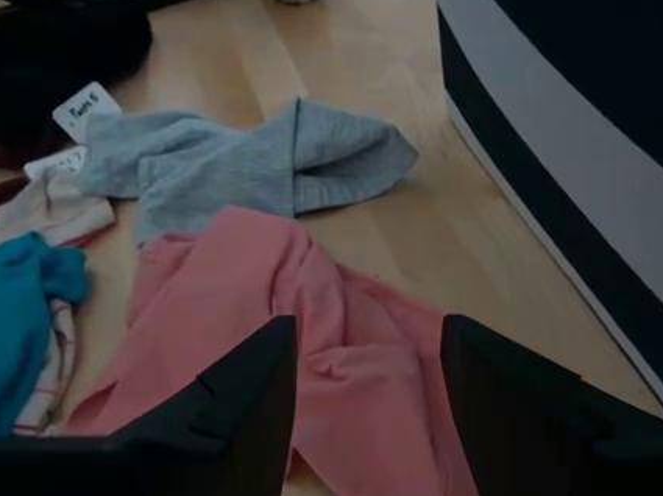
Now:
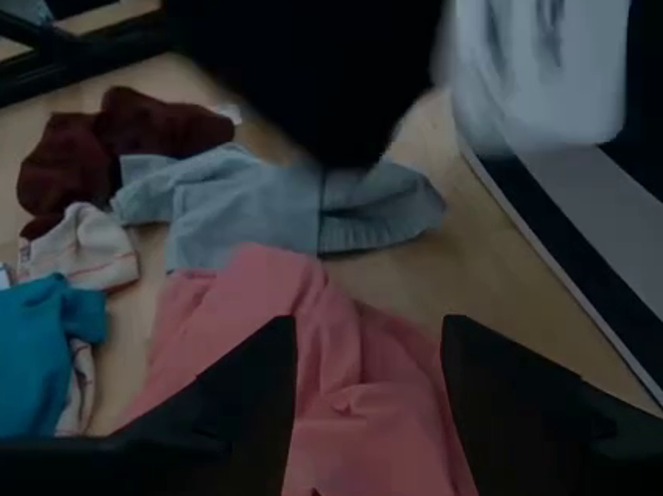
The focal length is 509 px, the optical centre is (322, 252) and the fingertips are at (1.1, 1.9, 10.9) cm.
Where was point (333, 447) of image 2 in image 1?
[315, 408]
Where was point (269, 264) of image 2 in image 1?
[250, 229]
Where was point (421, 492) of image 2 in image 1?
[402, 453]
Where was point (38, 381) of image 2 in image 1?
[16, 342]
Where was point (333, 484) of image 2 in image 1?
[313, 445]
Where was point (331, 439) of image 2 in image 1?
[313, 400]
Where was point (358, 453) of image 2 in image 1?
[339, 415]
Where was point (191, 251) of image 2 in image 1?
[162, 222]
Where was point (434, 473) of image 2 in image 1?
[415, 435]
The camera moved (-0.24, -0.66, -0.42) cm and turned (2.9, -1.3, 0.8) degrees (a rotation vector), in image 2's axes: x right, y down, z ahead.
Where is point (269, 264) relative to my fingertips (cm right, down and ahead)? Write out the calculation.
In image 1: (250, 229)
Lens distortion: small
With the camera's turn undone = (250, 229) rotated by (-2.9, 1.3, -0.8) degrees = (262, 256)
Shift in y = 256 - 264 = -8 px, too small to triangulate
Depth ≈ 31.1 cm
Right of the camera = (x - centre x) * depth / focal length = (269 - 322) * 31.1 / 509 = -3.2 cm
Down from the camera = (y - centre y) * depth / focal length = (264 - 252) * 31.1 / 509 = 0.7 cm
Offset = (right, down, depth) - fingertips = (-3.2, 0.7, 31.1) - (1.1, 1.9, 10.9) = (-4.3, -1.2, 20.2) cm
Between the fingers? no
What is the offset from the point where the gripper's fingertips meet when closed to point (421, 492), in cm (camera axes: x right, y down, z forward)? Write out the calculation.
In image 1: (402, 453)
Lens distortion: small
With the camera's turn undone = (402, 453) rotated by (-2.9, 1.3, -0.8) degrees = (419, 483)
Shift in y = 483 - 492 = -9 px, too small to triangulate
Depth ≈ 23.4 cm
Right of the camera = (x - centre x) * depth / focal length = (421 - 322) * 23.4 / 509 = 4.6 cm
Down from the camera = (y - centre y) * depth / focal length = (492 - 252) * 23.4 / 509 = 11.0 cm
Offset = (right, down, depth) - fingertips = (4.6, 11.0, 23.4) - (1.1, 1.9, 10.9) = (3.5, 9.1, 12.5) cm
Between the fingers? no
